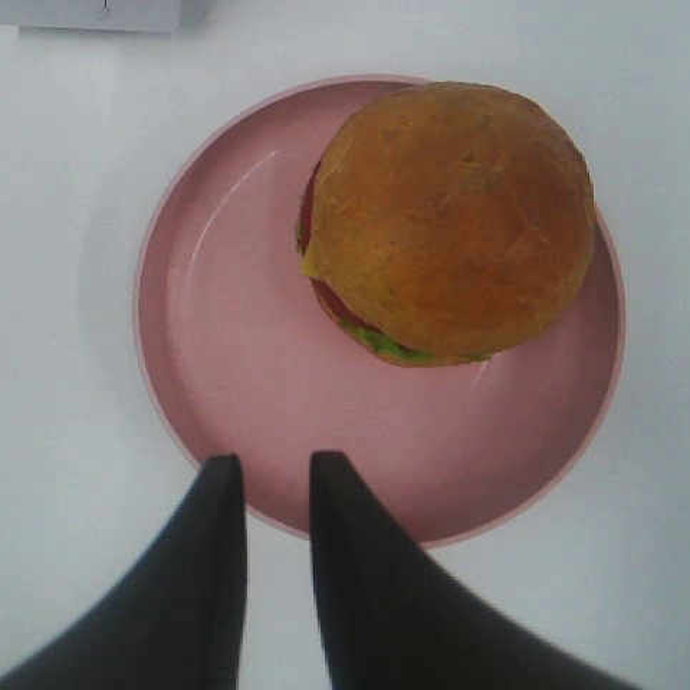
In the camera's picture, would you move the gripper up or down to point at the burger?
up
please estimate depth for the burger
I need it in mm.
239
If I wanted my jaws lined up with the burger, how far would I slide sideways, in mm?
right 63
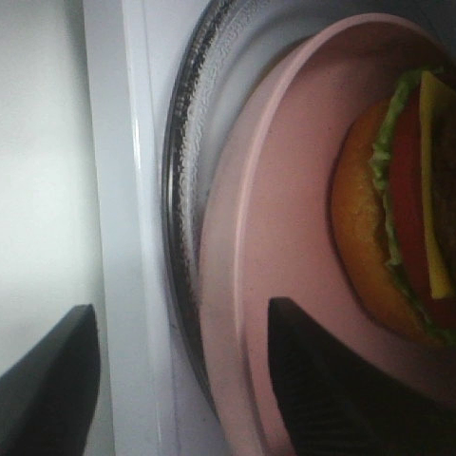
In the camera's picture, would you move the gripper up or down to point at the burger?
up
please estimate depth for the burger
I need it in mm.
163
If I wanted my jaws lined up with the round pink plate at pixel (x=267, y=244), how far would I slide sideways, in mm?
right 33
